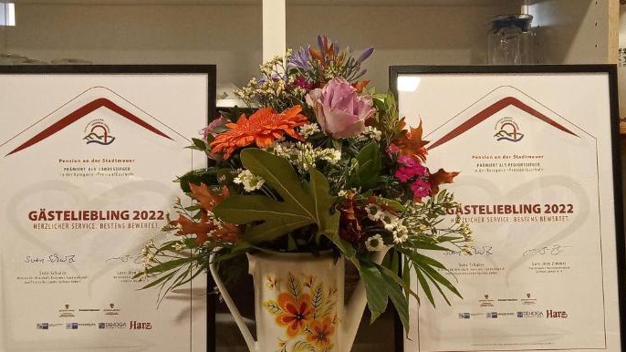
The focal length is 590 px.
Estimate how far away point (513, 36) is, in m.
1.161
